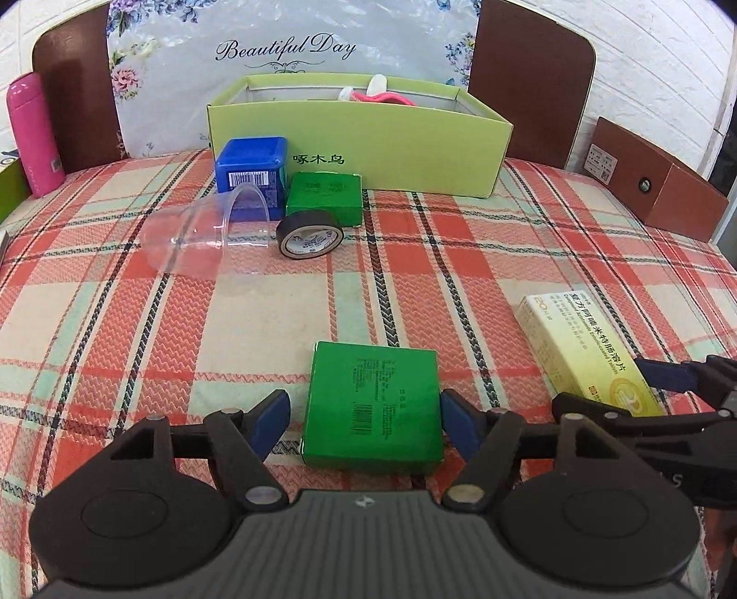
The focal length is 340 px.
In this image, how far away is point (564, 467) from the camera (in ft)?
0.203

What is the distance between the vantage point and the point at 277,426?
127 millimetres

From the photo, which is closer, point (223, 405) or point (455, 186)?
point (223, 405)

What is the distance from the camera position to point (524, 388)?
184mm

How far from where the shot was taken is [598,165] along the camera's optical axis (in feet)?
1.456

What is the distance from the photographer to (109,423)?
0.142m

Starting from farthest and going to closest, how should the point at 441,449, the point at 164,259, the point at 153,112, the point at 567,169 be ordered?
1. the point at 567,169
2. the point at 153,112
3. the point at 164,259
4. the point at 441,449

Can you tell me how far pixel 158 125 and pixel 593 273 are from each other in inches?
21.94

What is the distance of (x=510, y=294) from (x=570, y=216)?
20.1cm

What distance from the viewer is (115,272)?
0.217 meters

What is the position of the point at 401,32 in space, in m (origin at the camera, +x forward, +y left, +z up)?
(0.318, -0.047, 0.347)

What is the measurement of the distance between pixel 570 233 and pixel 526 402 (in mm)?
242

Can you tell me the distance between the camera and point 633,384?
167mm

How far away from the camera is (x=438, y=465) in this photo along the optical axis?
0.133 m

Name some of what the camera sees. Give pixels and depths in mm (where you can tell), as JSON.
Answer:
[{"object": "pink bottle", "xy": [35, 134]}, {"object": "green box", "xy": [372, 408], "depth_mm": 142}, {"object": "clear plastic cup", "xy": [203, 235]}, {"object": "black tape roll", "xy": [310, 233], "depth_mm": 233}, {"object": "blue box", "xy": [251, 173], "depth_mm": 235}, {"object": "brown box", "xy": [654, 184]}]

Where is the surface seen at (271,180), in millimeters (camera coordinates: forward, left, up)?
(242, 71, 100)

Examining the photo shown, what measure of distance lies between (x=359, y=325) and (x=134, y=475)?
158 millimetres

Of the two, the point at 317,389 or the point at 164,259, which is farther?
the point at 164,259
